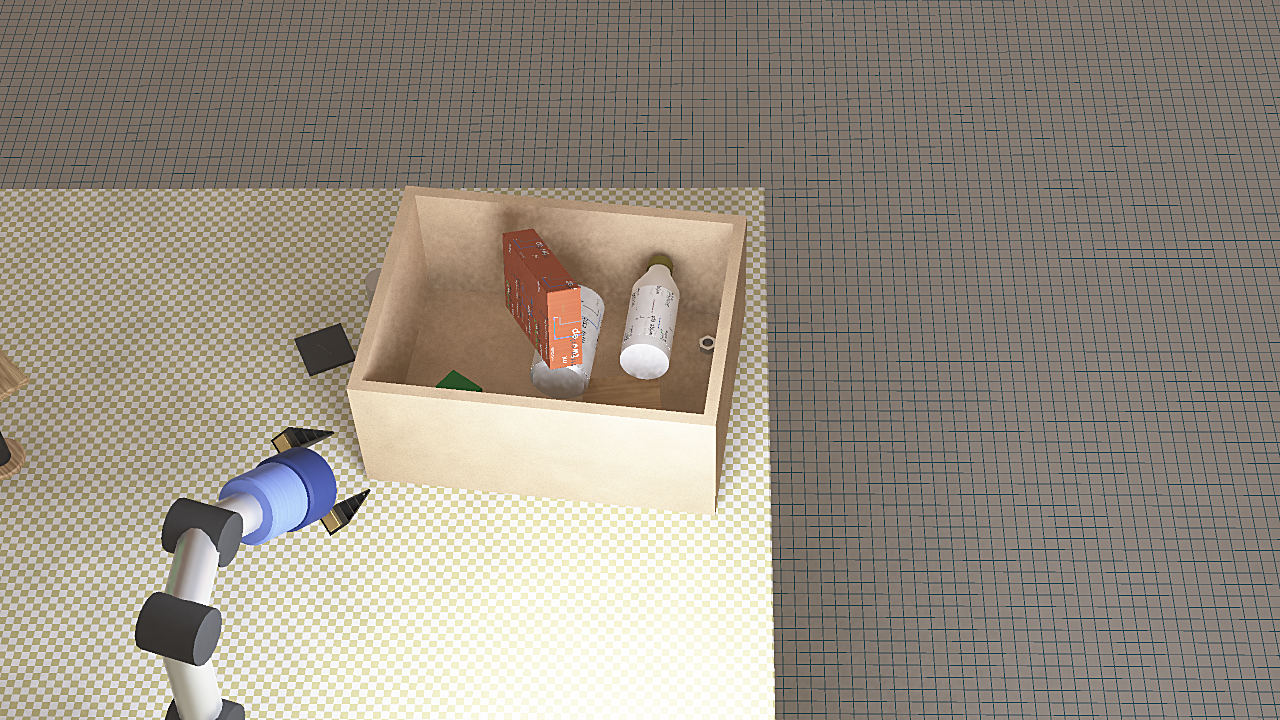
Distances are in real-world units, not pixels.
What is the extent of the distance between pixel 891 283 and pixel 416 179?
0.822m

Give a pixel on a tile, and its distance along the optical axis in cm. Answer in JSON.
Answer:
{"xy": [325, 349], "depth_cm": 244.6}

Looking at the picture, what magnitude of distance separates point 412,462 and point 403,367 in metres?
0.151

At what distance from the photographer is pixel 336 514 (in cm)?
216.1

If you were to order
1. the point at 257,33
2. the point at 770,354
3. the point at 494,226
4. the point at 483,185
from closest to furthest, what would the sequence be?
the point at 494,226 → the point at 770,354 → the point at 483,185 → the point at 257,33

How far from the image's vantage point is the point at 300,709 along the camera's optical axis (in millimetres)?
2155

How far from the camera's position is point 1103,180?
134.33 inches

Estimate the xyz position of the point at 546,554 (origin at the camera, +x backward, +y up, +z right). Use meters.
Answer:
(-2.265, -0.216, -0.104)

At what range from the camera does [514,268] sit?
2289 mm

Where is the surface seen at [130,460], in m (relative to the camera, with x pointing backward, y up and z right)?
(-2.360, -0.116, -0.589)

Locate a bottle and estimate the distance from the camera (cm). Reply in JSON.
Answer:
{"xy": [651, 321], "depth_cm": 228.2}

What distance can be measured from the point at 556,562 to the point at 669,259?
1.258 feet

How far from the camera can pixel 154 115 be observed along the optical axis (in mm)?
3568

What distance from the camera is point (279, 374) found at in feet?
7.977

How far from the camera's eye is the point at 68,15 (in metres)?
3.733

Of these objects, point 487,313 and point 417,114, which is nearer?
point 487,313

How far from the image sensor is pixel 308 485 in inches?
82.85

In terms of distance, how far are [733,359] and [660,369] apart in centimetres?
10.6

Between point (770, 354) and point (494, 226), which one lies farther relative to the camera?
point (770, 354)
